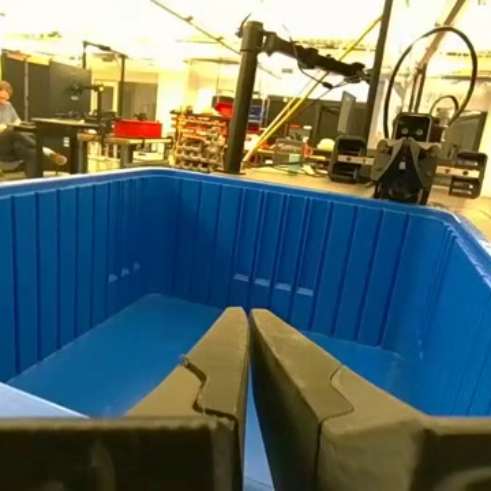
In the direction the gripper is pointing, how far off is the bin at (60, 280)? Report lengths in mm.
305
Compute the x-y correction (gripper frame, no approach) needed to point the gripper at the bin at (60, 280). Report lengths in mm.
left: 158 and down: 123
